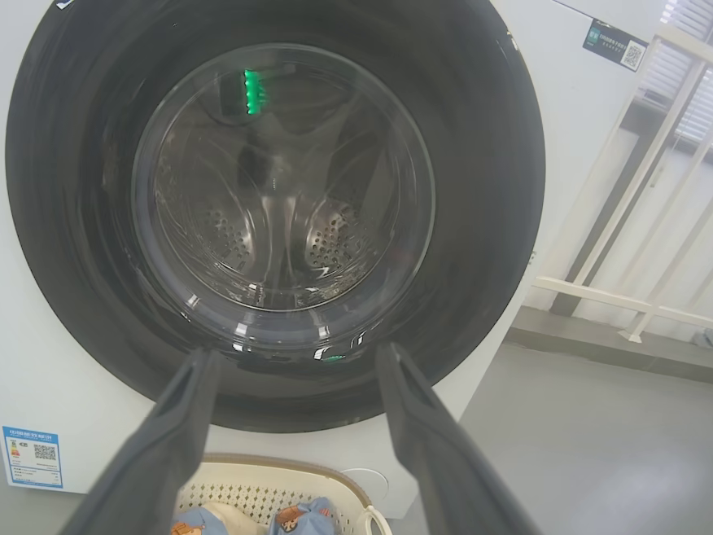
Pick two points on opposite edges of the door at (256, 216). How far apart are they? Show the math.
True size ≈ 47.4 cm
Endpoints: (14, 216), (540, 216)
Apparent size = 540 - 14 = 526 px
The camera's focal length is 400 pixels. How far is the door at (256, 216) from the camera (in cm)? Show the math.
Distance = focal length * true size / apparent size = 400 * 47.4 / 526 = 36.0 cm
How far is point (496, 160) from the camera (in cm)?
35.2
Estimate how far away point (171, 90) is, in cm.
34.3
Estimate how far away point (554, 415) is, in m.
1.105
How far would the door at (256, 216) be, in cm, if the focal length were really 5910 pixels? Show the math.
Distance = focal length * true size / apparent size = 5910 * 47.4 / 526 = 532.6 cm
